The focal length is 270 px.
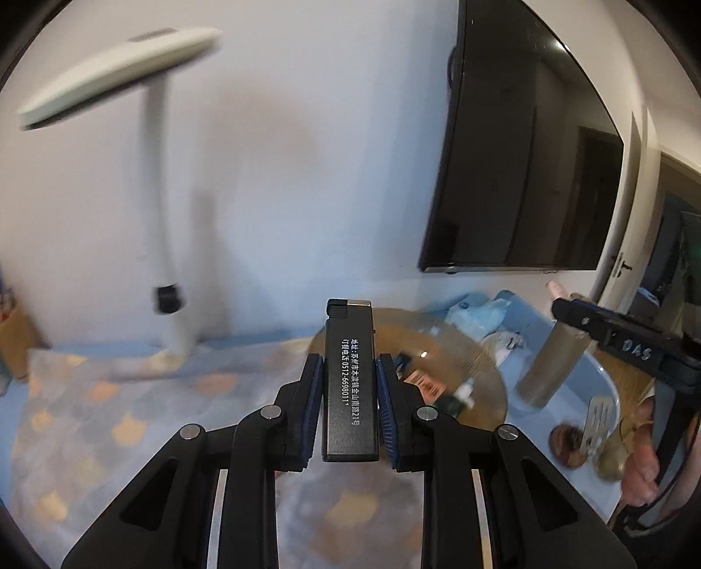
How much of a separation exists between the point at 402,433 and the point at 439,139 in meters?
0.443

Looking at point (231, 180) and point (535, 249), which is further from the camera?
point (535, 249)

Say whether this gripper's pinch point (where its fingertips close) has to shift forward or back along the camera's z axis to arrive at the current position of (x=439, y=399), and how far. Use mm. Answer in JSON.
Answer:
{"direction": "forward", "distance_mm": 198}

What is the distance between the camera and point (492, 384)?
12.83 inches

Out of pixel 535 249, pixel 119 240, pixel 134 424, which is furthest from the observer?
pixel 535 249

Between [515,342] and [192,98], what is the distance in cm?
70.2

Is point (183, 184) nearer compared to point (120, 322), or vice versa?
point (183, 184)

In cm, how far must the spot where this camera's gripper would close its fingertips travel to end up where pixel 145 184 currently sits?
25.8

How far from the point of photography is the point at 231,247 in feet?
1.158

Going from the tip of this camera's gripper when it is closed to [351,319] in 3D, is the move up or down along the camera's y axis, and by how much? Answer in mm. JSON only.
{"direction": "up", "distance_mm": 21}

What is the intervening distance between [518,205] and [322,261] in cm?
34.8

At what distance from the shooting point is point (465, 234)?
365mm

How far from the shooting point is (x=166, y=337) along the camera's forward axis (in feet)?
0.952

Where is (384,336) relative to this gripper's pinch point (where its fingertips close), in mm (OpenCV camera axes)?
(58, 36, 293)

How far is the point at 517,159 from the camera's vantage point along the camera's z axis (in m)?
0.330

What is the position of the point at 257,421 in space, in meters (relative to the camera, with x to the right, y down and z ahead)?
(-0.028, 0.040, 0.073)

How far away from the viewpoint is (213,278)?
0.363 meters

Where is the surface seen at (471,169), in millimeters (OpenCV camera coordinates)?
(169, -168, 313)

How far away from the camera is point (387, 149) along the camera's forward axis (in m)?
0.361

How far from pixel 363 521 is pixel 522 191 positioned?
0.521 meters

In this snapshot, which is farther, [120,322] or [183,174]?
[120,322]

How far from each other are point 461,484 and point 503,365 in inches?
19.58

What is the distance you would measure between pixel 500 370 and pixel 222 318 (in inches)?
19.90

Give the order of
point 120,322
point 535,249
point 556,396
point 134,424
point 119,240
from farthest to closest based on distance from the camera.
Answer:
point 535,249 > point 556,396 > point 120,322 > point 119,240 > point 134,424

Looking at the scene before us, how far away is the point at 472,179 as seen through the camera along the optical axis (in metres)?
0.322

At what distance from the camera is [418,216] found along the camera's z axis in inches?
17.41

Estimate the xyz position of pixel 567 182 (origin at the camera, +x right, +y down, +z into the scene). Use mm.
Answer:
(474, -236, 399)
